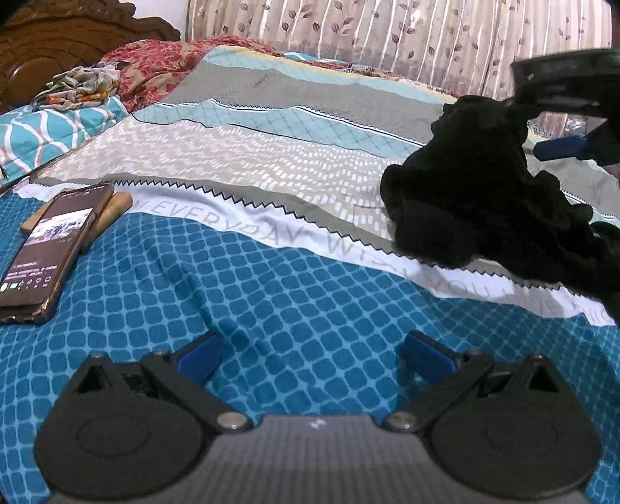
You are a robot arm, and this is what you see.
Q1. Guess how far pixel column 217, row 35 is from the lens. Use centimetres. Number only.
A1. 102.2

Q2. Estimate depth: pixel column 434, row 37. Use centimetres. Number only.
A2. 89.4

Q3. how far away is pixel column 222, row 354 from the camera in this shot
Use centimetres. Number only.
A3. 12.2

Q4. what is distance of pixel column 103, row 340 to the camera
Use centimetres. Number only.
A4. 10.5

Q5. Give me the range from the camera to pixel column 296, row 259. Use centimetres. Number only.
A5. 17.8

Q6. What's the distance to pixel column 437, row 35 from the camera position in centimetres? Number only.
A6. 88.5

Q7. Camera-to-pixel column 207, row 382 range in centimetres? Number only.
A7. 11.0

